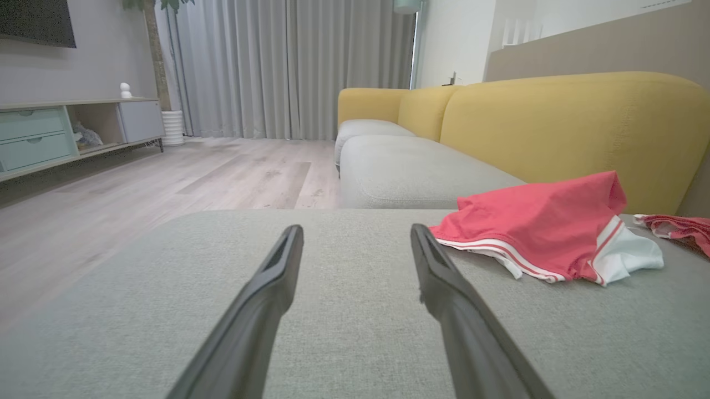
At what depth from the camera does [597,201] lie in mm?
357

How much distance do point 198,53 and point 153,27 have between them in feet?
2.32

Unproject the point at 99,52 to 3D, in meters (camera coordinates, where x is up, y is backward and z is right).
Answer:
(1.350, -2.164, -2.165)

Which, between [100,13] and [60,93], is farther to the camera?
[100,13]

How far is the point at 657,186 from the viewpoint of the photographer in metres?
0.66

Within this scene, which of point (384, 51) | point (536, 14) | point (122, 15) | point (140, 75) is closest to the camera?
point (536, 14)

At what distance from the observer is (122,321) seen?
9.46 inches

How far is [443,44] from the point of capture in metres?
2.44

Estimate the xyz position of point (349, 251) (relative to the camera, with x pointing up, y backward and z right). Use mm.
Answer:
(-51, -345, -7)

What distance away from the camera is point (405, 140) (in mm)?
1354

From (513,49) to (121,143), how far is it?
111.22 inches

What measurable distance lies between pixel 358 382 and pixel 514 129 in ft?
3.51

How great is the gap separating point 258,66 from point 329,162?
6.164 feet

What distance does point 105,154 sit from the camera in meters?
2.41

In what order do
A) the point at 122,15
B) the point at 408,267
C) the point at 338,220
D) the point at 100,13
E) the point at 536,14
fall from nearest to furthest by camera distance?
the point at 408,267
the point at 338,220
the point at 536,14
the point at 100,13
the point at 122,15

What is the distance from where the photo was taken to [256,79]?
11.081ft

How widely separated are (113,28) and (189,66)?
0.98m

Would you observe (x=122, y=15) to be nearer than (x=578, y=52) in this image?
No

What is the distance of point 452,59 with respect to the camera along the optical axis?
2.24 m

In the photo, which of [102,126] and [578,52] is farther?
[102,126]

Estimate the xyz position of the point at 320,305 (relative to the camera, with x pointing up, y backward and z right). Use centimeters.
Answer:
(-9.0, -26.0, -3.3)

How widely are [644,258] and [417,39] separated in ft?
11.93

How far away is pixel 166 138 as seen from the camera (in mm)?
2781
